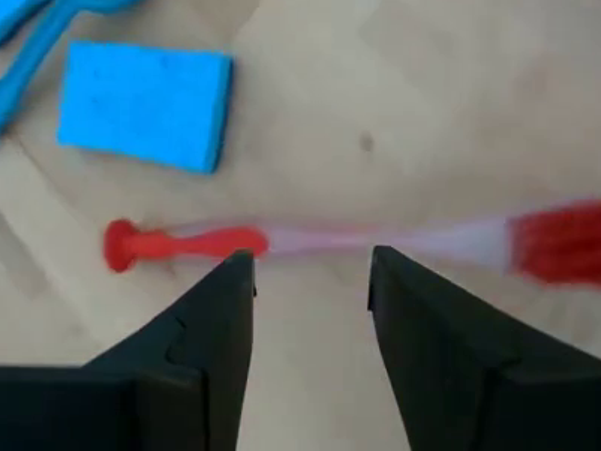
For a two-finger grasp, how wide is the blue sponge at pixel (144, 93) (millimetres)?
Somewhere near 61 millimetres.

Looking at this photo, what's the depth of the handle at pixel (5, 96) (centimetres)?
Around 30.8 centimetres.

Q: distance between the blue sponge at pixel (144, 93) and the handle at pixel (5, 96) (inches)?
It comes to 4.2 inches.

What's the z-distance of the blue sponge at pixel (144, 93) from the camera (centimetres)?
It's 26.9 centimetres away.

